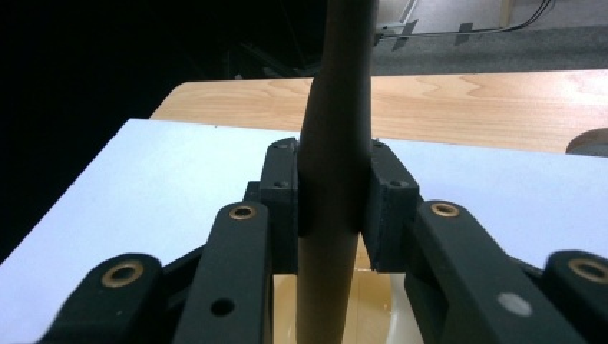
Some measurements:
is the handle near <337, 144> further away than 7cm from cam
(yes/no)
yes
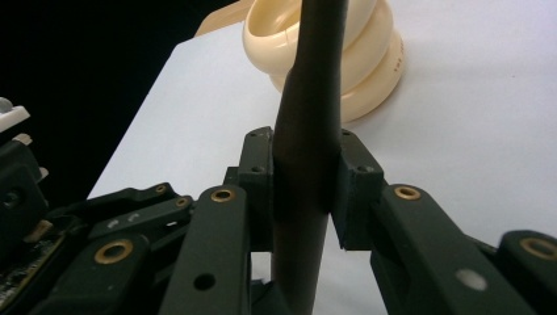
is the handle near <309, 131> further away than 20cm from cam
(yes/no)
no
